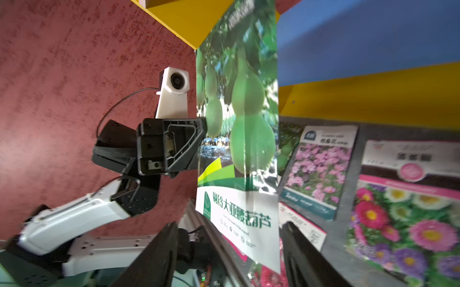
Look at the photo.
[INFO] range to the hollyhock bag at 403,233: 21 centimetres
[INFO] lateral correction for the hollyhock bag at 403,233: right
